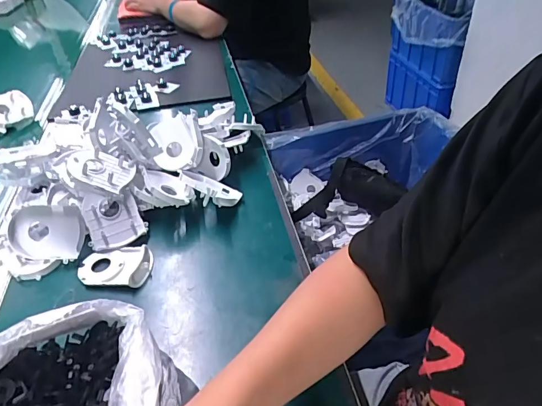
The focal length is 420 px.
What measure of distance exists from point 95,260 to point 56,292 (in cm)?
5.4

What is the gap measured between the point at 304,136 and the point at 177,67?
13.29 inches

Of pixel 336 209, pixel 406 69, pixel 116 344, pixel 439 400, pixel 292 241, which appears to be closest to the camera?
pixel 439 400

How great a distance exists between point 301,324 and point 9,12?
1.633 m

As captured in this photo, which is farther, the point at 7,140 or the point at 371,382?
the point at 7,140

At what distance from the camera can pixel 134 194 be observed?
0.535m

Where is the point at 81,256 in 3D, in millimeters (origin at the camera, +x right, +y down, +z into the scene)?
(-236, 67, 521)

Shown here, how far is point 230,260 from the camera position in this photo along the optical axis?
502mm

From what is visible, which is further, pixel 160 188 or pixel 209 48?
pixel 209 48

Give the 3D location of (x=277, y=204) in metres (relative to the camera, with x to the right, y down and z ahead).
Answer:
(0.009, 0.002, 0.574)

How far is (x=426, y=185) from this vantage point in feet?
1.034

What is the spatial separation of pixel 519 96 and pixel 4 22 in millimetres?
1698

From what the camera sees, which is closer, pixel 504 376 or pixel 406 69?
pixel 504 376

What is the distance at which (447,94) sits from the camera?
1.536 m

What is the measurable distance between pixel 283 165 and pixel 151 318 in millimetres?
603

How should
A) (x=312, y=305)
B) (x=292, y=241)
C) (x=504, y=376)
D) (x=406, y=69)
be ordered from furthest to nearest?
(x=406, y=69) > (x=292, y=241) > (x=312, y=305) > (x=504, y=376)

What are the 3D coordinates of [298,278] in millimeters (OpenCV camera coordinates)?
(30, 84, 472)

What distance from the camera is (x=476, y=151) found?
28.2 centimetres

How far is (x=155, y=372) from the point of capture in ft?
1.151

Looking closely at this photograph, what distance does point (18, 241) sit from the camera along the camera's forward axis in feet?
1.614

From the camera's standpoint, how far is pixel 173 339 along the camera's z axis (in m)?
0.422

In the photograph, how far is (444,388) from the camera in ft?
0.831

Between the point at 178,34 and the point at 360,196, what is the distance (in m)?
0.611
